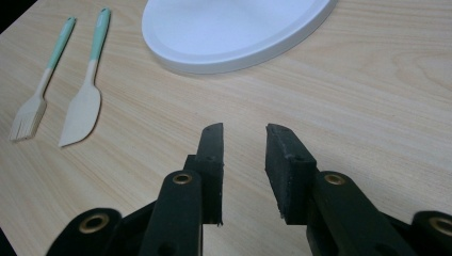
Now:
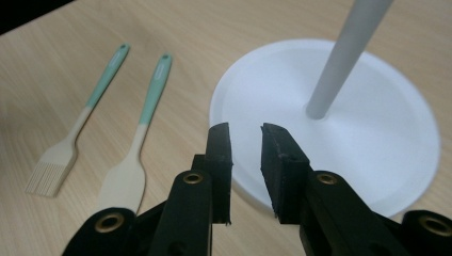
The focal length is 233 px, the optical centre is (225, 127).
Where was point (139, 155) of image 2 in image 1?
[93, 82]
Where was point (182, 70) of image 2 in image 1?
[120, 15]
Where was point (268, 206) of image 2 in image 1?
[198, 65]
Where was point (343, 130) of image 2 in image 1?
out of view
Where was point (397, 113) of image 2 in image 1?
out of view
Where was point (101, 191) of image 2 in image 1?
[68, 118]
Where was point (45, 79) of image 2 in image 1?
[14, 68]
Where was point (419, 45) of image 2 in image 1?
out of view
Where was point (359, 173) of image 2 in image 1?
[274, 10]
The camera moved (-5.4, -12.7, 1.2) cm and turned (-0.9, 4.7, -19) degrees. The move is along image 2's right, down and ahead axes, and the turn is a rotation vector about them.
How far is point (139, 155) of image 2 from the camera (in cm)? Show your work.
In image 1: (93, 82)
Lens distortion: small
With the camera's turn undone = (93, 82) rotated by (0.9, -4.7, 19) degrees = (90, 30)
Parallax in y = 30 - 155 = -125 px
Pixels from centre = 30 - 127 = -97 px
Depth = (focal length * move down - pixels from centre * move ahead) / parallax = (233 * (-12.7) - (-97) * 1.2) / (-125) = (-2959.1 - (-116.4)) / (-125) = -2842.7 / (-125) = 22.7 cm
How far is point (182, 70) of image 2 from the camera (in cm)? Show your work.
In image 1: (120, 15)
Lens distortion: small
With the camera's turn undone = (120, 15) rotated by (0.9, -4.7, 19) degrees = (141, -26)
Parallax in y = -26 - 70 = -96 px
Pixels from centre = -26 - 127 = -153 px
Depth = (focal length * move down - pixels from centre * move ahead) / parallax = (233 * (-12.7) - (-153) * 1.2) / (-96) = (-2959.1 - (-183.6)) / (-96) = -2775.5 / (-96) = 28.9 cm
